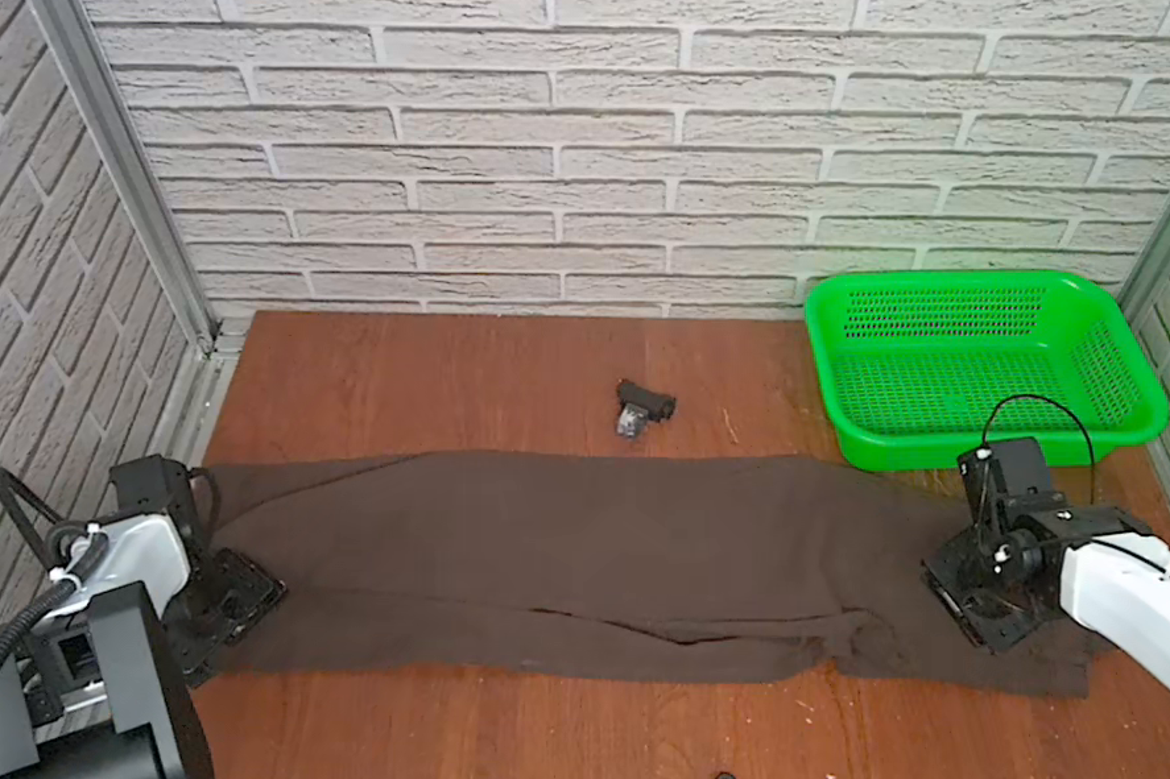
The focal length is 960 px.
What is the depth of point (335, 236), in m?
1.173
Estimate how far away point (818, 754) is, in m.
0.892
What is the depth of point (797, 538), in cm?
103.1
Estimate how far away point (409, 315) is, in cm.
126.4
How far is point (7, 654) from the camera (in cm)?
45.8
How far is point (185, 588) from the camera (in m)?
0.677
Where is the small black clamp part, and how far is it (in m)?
(636, 406), 1.138 m
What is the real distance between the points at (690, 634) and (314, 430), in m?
0.517
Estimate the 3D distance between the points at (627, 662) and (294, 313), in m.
0.661
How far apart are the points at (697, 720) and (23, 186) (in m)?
0.814
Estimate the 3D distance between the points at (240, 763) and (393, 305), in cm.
59.9
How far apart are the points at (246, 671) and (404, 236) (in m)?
0.541
